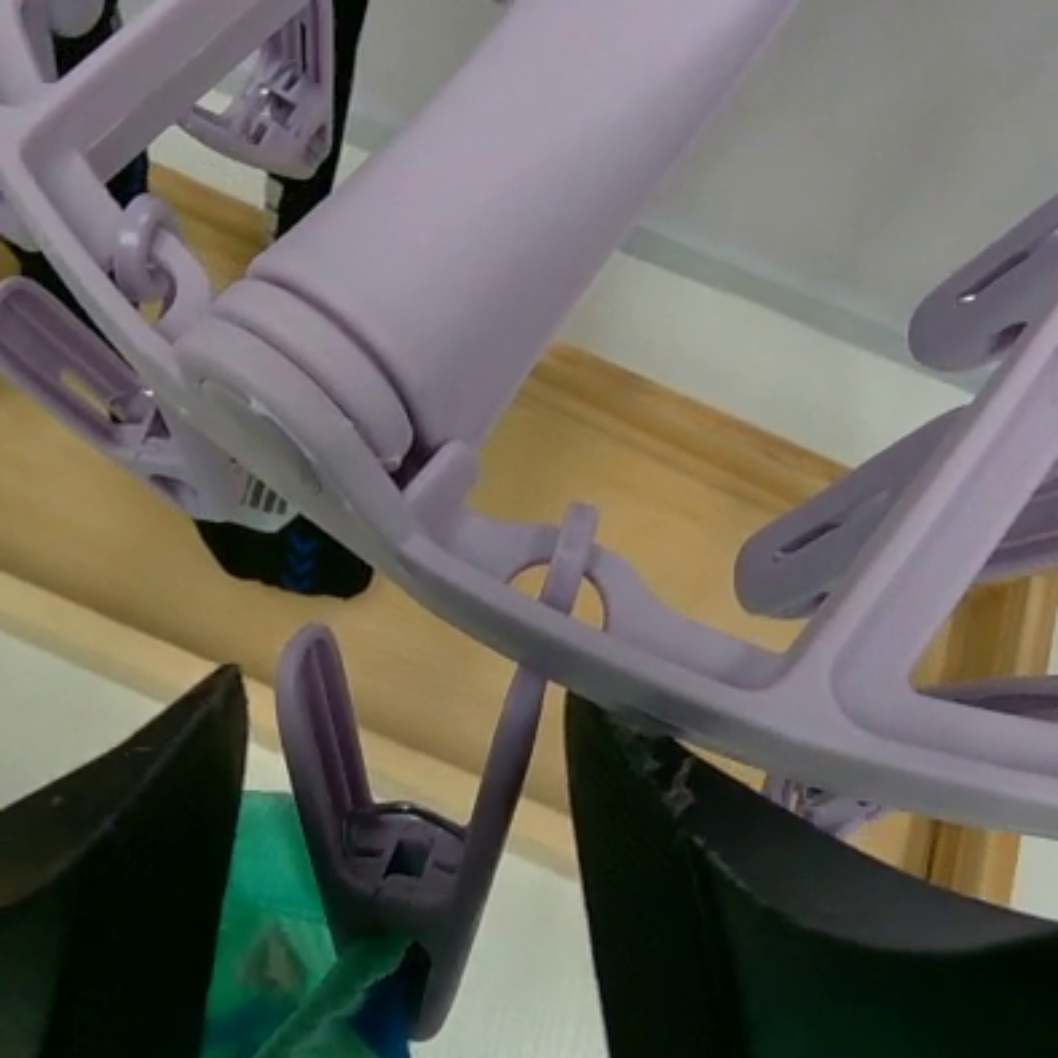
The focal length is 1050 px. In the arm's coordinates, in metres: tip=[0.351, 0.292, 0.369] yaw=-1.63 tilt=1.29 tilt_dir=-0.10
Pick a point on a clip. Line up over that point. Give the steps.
Clip: at (379, 866)
Going straight down, the gripper lands at: (402, 684)
Offset right in the image ~ -0.003 m
Offset up in the image ~ -0.024 m
Image right, in the arm's axes = (cos(yaw), sin(yaw)) = (cos(-1.63), sin(-1.63)) = (-0.059, -0.998)
Image up, in the arm's axes = (-sin(yaw), cos(yaw)) = (0.998, -0.059)
Move = offset right * image right + offset up * image up = -0.003 * (-0.059, -0.998) + (-0.024) * (0.998, -0.059) = (-0.024, 0.004) m
New position = tip + move = (0.351, 0.292) + (-0.024, 0.004) = (0.327, 0.296) m
Length of the move = sqrt((-0.024)**2 + 0.004**2) = 0.024 m
Lined up before moving (within 0.02 m)? 0.024 >= 0.02, so no
